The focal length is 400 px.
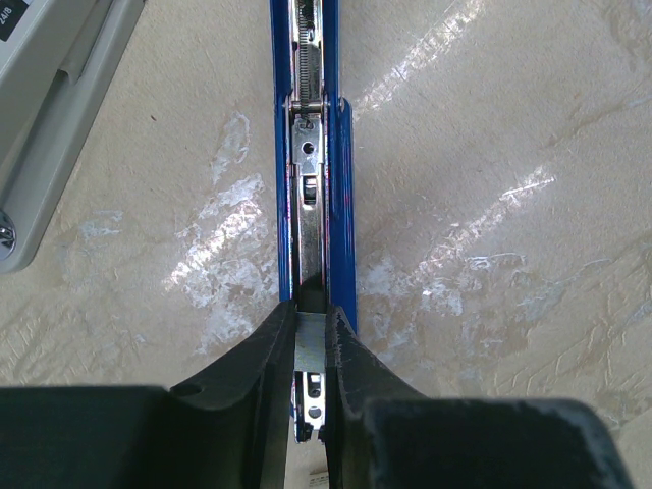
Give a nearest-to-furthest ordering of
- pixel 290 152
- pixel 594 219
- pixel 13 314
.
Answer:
pixel 290 152, pixel 594 219, pixel 13 314

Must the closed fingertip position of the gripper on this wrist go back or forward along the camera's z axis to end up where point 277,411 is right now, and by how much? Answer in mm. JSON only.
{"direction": "back", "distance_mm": 59}

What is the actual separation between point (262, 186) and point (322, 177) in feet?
0.13

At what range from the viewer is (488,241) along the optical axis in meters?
0.18

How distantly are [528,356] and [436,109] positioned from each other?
121 mm

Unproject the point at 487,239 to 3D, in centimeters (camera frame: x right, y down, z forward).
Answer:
(6.9, -0.3, 17.6)

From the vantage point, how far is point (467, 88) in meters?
0.16

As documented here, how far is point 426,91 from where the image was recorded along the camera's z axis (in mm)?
166

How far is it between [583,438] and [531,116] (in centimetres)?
16.3

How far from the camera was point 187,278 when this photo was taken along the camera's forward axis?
18.9cm

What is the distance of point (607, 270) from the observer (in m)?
0.17

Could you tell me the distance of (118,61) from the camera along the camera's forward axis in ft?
0.56

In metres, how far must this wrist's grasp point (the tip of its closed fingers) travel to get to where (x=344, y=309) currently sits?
0.03

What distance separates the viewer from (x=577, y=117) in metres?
0.16

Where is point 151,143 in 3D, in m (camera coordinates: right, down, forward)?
(-0.082, -0.047, 0.178)

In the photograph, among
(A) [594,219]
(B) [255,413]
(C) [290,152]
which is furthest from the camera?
(A) [594,219]

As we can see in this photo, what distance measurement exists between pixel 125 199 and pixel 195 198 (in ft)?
0.11

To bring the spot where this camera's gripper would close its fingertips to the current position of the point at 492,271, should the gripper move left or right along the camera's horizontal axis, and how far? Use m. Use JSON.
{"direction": "right", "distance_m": 0.080}

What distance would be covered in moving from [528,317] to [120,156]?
20.1cm

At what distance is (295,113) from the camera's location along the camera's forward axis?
0.480 feet

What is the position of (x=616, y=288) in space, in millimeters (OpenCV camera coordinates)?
(127, 18, 176)

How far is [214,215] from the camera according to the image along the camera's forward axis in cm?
18.2

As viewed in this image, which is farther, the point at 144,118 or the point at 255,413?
the point at 144,118

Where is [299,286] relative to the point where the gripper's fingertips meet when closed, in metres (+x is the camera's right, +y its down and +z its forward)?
(-0.005, -0.009, 0.006)

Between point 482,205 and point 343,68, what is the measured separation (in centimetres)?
8.3

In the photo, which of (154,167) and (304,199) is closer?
(304,199)
